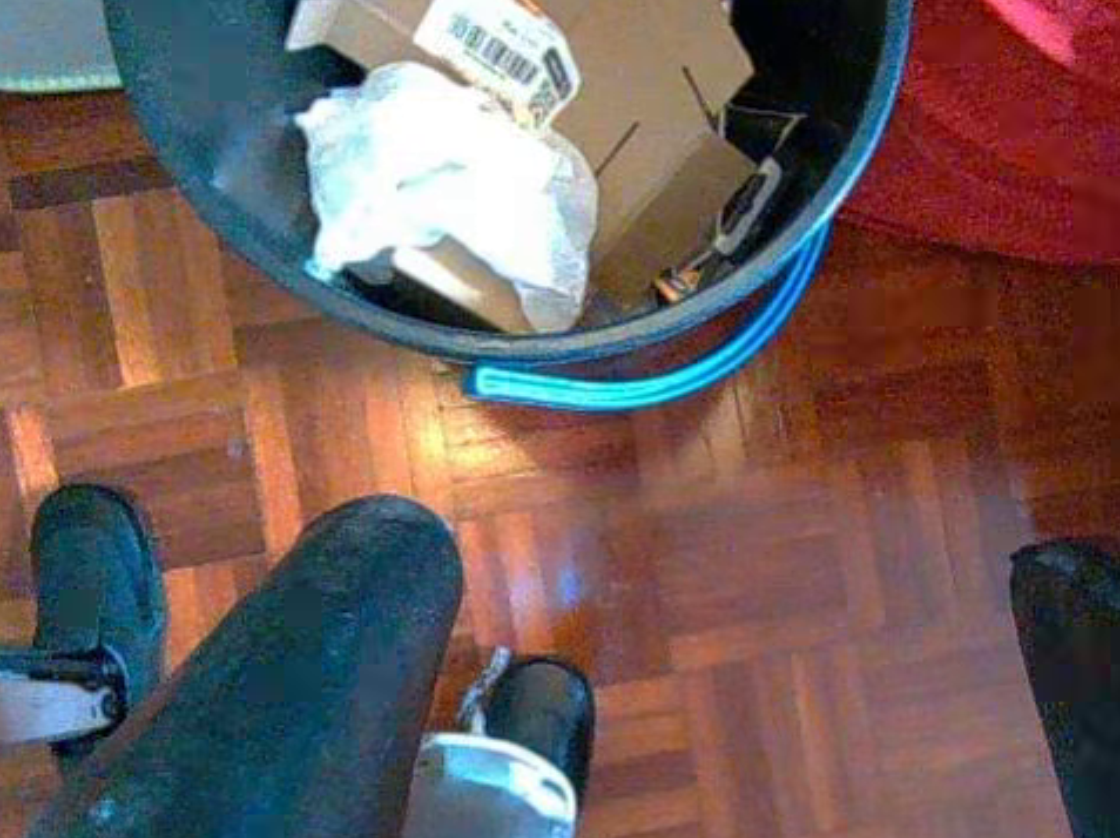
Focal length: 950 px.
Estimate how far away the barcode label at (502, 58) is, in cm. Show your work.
Physical size: about 4.6 cm
Edges: (452, 25), (534, 79)
Size in pixels = sqrt((534 - 452)^2 + (79 - 25)^2) = 98 px
Distance from the camera = focal length * physical size / size in pixels = 950 * 4.6 / 98 = 44.6 cm
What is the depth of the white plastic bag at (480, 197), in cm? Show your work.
Physical size: about 14.4 cm
Edges: (309, 154), (595, 227)
Size in pixels = sqrt((595 - 309)^2 + (227 - 154)^2) = 295 px
Distance from the camera = focal length * physical size / size in pixels = 950 * 14.4 / 295 = 46.4 cm
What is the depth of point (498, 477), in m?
0.63
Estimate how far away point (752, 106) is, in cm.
44.5
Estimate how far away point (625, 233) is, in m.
0.45
